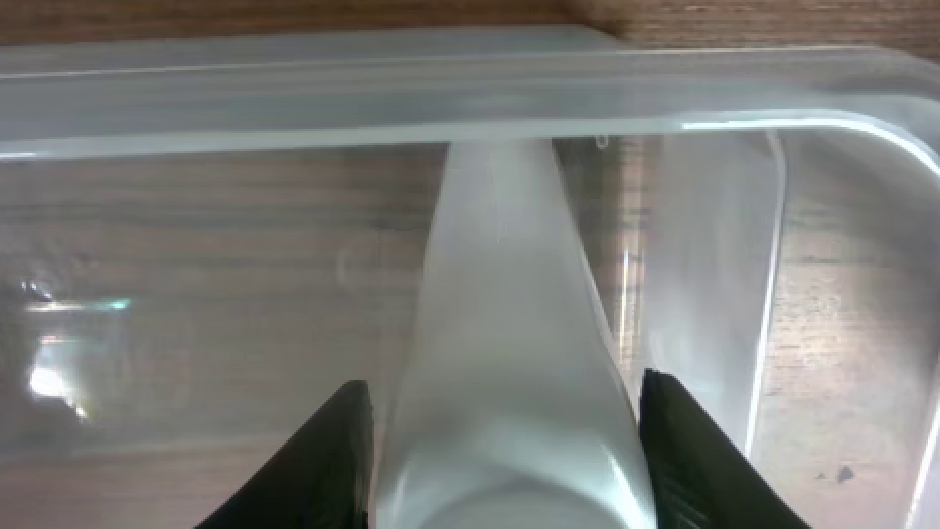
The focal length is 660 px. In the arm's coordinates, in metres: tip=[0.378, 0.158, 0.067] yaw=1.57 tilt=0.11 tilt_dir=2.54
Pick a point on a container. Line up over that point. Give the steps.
Container: at (135, 208)
Where the gripper would land: (463, 214)
Error right in the picture ≈ -0.082 m
Error up in the picture ≈ 0.004 m
Picture right, in the arm's axes = (cos(yaw), sin(yaw)) = (cos(1.57), sin(1.57)) = (0.001, 1.000)
Picture up, in the arm's axes = (-sin(yaw), cos(yaw)) = (-1.000, 0.001)
Move = error right × picture right + error up × picture up = -0.082 × (0.001, 1.000) + 0.004 × (-1.000, 0.001) = (-0.004, -0.082) m
New position = tip + move = (0.378, 0.158) + (-0.004, -0.082) = (0.374, 0.076) m
Length of the move = √((-0.004)² + (-0.082)²) = 0.082 m
Lined up to begin with (within 0.02 m)? 0.082 ≥ 0.02, so no
